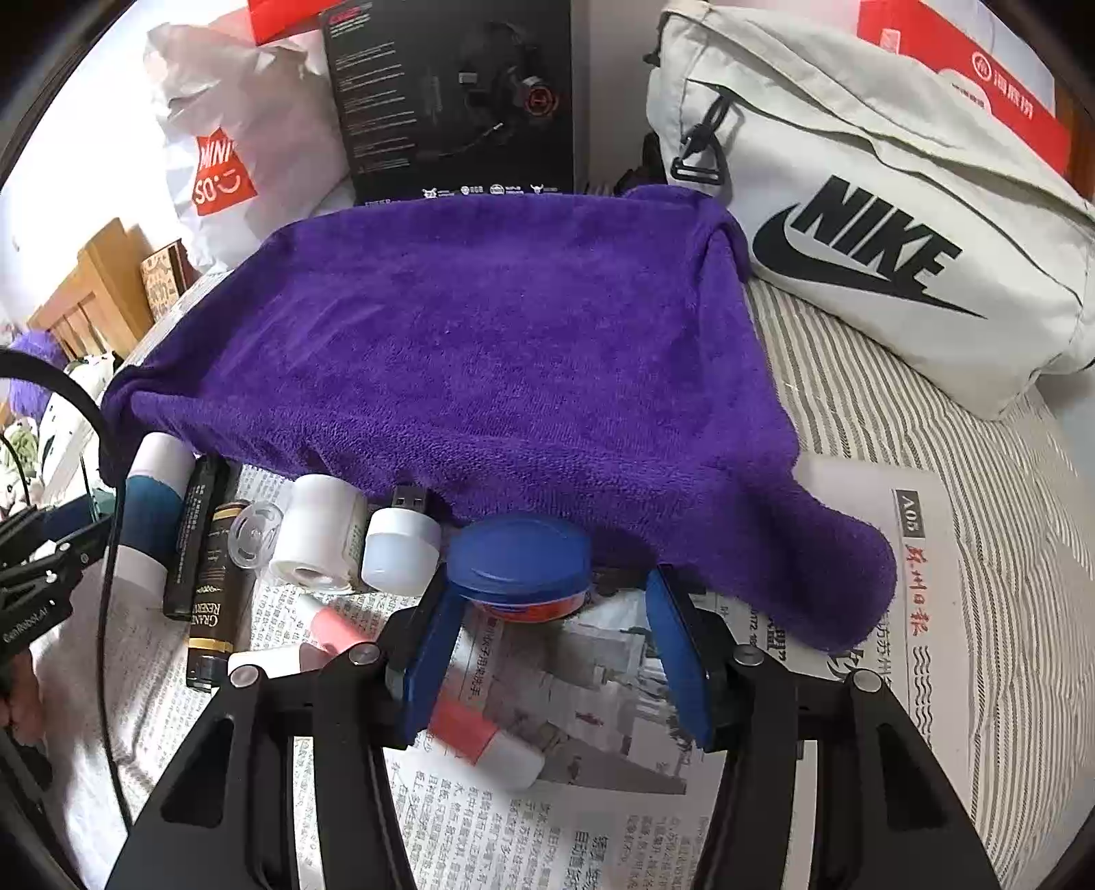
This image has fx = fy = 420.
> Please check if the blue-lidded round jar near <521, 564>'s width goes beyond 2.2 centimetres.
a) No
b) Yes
b) Yes
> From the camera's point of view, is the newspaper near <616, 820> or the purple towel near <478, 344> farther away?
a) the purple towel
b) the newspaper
a) the purple towel
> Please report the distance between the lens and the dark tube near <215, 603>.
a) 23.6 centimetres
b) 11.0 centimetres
b) 11.0 centimetres
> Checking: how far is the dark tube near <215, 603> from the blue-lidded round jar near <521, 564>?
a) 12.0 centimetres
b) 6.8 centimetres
a) 12.0 centimetres
